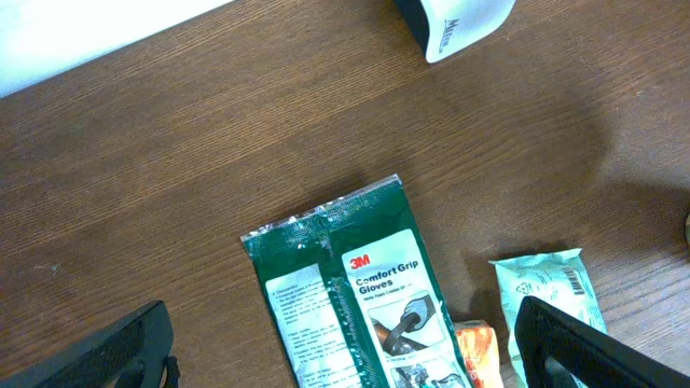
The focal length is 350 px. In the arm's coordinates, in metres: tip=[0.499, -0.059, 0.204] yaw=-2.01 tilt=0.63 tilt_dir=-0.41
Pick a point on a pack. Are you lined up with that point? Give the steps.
Pack: at (356, 301)
Where the gripper would land if lowered straight down: (348, 277)
Error right in the picture ≈ 0.006 m
Error up in the picture ≈ -0.018 m
Picture right, in the arm's axes = (cos(yaw), sin(yaw)) = (cos(-2.01), sin(-2.01)) = (-0.425, -0.905)
Picture up, in the arm's axes = (-sin(yaw), cos(yaw)) = (0.905, -0.425)
Move = error right * picture right + error up * picture up = 0.006 * (-0.425, -0.905) + (-0.018) * (0.905, -0.425) = (-0.019, 0.002) m
Goal = tip + move = (0.499, -0.059) + (-0.019, 0.002) = (0.480, -0.057) m
Length of the move = sqrt((-0.019)^2 + 0.002^2) = 0.019 m
Lined up (within 0.02 m)? 0.019 < 0.02, so yes
